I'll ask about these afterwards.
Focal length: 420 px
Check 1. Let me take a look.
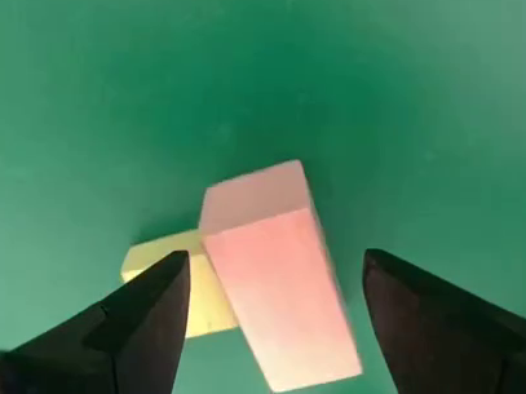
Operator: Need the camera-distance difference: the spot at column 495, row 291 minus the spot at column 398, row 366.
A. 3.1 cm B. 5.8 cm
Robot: B.
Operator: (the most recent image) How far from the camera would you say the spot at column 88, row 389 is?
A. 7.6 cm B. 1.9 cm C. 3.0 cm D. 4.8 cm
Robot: D.
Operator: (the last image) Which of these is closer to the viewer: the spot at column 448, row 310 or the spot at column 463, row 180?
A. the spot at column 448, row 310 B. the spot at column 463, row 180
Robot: A.
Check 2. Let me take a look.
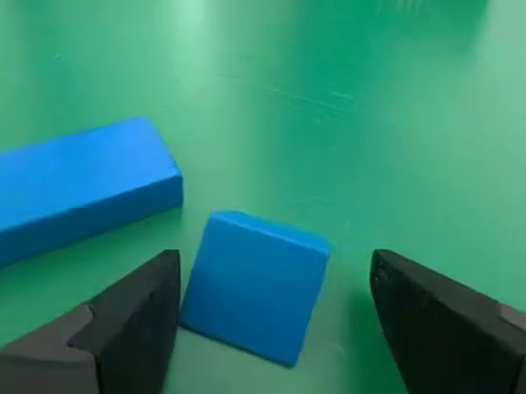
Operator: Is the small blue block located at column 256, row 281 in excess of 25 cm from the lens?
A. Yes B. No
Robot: B.
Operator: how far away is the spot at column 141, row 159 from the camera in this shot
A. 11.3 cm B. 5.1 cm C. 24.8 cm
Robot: A.
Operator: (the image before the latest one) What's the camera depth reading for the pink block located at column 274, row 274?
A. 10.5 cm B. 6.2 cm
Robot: A.
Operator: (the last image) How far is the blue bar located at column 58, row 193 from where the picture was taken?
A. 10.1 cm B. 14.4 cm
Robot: A.
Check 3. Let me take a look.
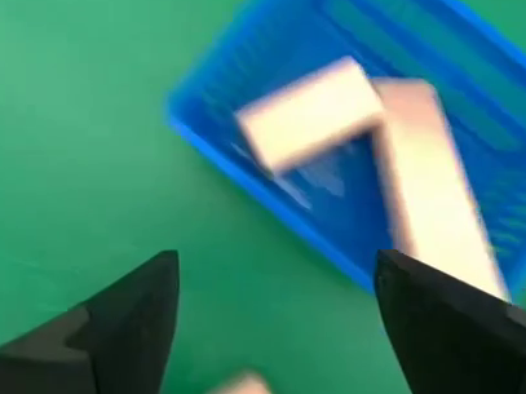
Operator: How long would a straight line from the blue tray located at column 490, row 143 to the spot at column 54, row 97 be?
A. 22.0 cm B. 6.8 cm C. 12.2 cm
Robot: A.
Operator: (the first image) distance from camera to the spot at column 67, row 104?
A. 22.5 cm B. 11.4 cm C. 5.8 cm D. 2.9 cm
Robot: B.
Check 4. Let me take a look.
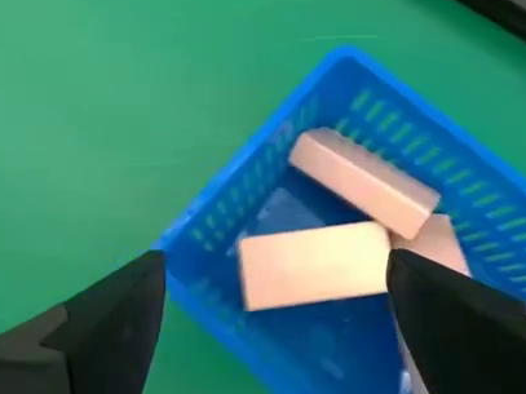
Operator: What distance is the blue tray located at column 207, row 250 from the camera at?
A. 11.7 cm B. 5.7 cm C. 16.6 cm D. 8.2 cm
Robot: C.
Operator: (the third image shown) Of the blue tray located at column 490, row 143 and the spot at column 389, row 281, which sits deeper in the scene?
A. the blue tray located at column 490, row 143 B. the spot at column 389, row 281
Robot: A.
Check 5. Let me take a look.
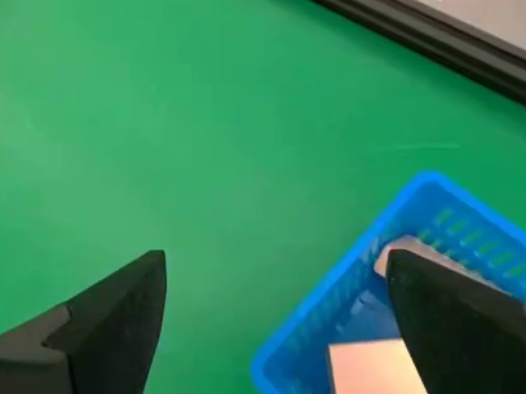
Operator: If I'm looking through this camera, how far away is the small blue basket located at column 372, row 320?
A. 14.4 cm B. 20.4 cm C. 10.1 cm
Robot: B.
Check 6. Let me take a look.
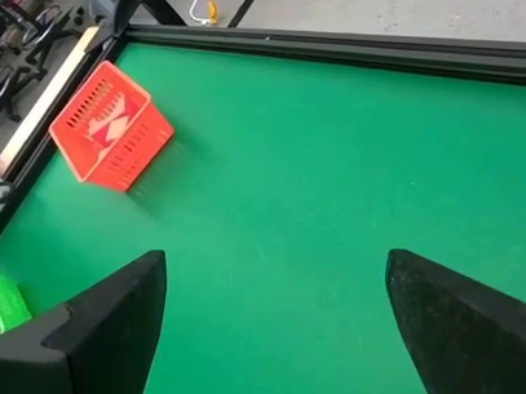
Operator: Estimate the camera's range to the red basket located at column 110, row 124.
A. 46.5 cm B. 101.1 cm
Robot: A.
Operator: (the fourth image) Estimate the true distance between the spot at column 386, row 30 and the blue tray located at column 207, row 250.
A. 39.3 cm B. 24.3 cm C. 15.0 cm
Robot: C.
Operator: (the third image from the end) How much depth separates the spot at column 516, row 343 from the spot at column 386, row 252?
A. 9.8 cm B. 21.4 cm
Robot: A.
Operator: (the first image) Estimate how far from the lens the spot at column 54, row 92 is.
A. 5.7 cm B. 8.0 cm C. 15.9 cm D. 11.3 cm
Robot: D.
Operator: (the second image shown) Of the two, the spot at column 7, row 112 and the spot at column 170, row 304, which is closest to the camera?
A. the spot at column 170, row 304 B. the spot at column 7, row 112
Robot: A.
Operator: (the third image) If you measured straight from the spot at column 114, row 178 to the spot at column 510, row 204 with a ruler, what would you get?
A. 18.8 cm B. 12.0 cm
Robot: A.
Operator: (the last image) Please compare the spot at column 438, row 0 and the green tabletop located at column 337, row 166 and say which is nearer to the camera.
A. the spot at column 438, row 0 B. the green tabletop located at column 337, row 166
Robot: B.
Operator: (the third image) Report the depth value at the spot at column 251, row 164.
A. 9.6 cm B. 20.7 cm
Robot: B.
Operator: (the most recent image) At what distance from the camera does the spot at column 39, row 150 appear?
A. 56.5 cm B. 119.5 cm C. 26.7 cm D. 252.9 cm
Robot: A.
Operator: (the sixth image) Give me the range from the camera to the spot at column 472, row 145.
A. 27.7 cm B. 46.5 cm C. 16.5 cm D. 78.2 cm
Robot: A.
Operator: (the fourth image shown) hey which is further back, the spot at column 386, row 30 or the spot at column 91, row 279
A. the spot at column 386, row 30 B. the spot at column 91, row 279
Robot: A.
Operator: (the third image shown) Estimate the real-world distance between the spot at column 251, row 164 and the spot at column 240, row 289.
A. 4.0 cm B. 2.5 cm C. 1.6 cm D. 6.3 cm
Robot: D.
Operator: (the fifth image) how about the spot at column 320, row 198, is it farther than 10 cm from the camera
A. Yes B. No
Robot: A.
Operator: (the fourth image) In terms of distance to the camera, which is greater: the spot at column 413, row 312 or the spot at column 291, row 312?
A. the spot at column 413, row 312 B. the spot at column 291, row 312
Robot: B.
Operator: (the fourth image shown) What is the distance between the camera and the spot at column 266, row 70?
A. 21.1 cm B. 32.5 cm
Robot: A.
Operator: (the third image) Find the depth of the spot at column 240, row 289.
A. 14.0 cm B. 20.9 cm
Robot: B.
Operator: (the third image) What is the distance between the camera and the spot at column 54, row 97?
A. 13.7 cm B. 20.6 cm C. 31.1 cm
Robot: B.
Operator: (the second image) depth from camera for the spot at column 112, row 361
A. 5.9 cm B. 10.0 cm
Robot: A.
